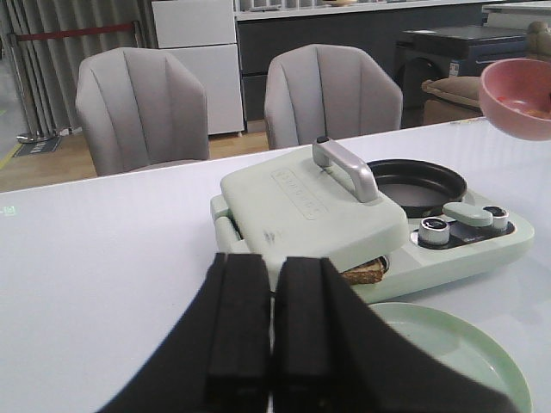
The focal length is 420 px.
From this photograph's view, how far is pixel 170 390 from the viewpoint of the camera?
6.4 cm

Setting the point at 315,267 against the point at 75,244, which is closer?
the point at 315,267

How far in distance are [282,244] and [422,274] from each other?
0.159 metres

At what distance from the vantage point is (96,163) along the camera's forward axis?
5.273 feet

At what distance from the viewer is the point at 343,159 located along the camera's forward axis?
0.489m

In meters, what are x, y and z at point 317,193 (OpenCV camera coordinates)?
(0.050, 0.007, 0.510)

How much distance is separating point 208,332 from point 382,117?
4.747 feet

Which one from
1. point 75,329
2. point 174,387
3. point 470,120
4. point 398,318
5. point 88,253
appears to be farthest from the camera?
point 470,120

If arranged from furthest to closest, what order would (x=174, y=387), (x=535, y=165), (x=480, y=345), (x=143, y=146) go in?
(x=143, y=146) > (x=535, y=165) > (x=480, y=345) > (x=174, y=387)

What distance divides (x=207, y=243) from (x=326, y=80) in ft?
3.311

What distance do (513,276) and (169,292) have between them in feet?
1.410

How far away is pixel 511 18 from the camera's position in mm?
2314

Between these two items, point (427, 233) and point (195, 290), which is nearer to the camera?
point (427, 233)

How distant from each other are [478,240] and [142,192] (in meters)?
0.589

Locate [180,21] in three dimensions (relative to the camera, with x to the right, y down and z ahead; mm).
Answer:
(-703, -1215, 3119)

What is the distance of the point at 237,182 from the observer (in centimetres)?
58.4

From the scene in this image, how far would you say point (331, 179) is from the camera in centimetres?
53.2

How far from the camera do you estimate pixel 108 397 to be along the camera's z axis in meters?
0.400

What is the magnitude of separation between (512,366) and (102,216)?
63.2 centimetres

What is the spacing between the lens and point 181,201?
30.32 inches

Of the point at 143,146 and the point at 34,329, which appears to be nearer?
the point at 34,329

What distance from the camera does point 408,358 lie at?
0.228 feet

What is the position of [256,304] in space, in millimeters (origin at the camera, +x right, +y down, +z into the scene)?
(-4, 25, 90)
